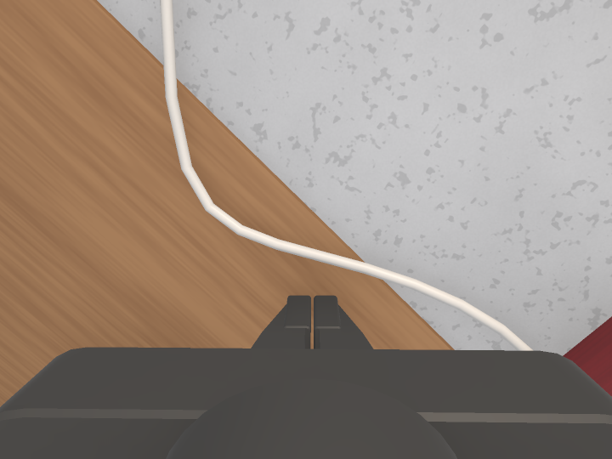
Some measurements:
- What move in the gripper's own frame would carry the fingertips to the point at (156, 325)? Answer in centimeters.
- The point at (156, 325) is 6.5 centimetres to the left, 1.4 centimetres down and 1.5 centimetres forward.
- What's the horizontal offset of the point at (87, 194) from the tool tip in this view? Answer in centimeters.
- About 8.6 centimetres to the left, I think.
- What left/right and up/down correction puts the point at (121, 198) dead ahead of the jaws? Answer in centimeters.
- Go 7.2 centimetres to the left and 4.0 centimetres up.
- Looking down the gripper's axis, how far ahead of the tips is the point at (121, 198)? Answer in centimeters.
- 0.8 centimetres from the fingertips.
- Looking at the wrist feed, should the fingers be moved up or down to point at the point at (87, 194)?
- The answer is up.
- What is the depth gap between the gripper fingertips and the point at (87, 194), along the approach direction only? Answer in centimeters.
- 1.0 centimetres in the pointing direction.
